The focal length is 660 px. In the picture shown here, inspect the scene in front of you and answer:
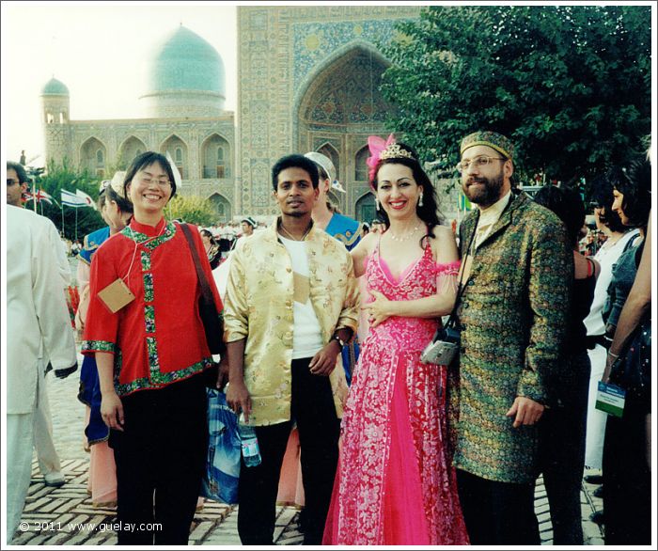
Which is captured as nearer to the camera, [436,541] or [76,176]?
[436,541]

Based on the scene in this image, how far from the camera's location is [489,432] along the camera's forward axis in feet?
7.41

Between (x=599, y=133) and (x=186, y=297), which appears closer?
(x=186, y=297)

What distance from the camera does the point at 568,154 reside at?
8.52 metres

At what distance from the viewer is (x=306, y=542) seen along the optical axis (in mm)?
2729

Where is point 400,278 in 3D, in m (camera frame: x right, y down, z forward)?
(0.27, 0.01, 2.51)

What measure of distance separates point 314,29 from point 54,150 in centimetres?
1640

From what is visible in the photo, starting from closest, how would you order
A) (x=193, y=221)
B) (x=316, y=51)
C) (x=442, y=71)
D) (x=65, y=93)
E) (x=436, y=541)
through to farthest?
(x=436, y=541) < (x=442, y=71) < (x=316, y=51) < (x=193, y=221) < (x=65, y=93)

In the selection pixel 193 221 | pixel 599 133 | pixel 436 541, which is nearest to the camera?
pixel 436 541

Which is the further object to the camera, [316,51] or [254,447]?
[316,51]

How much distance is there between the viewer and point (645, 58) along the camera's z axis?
24.1 ft

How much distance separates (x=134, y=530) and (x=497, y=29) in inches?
318

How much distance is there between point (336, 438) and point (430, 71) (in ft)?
26.3

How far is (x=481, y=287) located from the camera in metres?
2.32

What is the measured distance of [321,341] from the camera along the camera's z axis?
2613mm

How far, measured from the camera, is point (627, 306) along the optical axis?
2.23 metres

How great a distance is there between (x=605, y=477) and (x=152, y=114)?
35356 mm

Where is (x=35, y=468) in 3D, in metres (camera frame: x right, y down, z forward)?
(-1.78, 1.17, 3.99)

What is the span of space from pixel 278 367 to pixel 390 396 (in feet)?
1.44

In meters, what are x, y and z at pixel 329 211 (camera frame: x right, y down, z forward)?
(0.00, -0.39, 3.97)

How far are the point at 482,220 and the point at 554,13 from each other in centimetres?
640

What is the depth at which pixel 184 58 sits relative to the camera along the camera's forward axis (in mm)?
34469

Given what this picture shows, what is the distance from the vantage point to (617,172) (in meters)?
2.50
